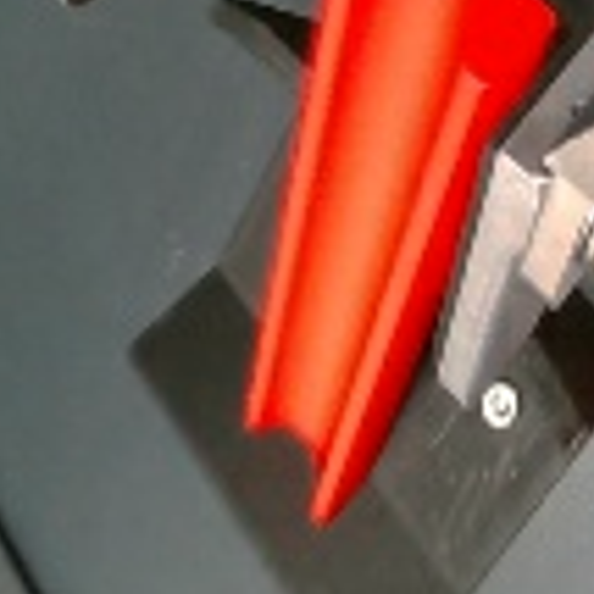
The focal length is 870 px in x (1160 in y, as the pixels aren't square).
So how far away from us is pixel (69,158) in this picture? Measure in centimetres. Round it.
35 centimetres
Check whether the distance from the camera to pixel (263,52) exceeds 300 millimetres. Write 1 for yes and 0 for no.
0
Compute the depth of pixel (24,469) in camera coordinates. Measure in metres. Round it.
0.38 metres
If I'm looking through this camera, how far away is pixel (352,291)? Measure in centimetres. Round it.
23 centimetres
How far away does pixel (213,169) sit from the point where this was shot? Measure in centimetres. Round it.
32 centimetres
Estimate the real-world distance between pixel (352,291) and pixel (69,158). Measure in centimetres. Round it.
17 centimetres
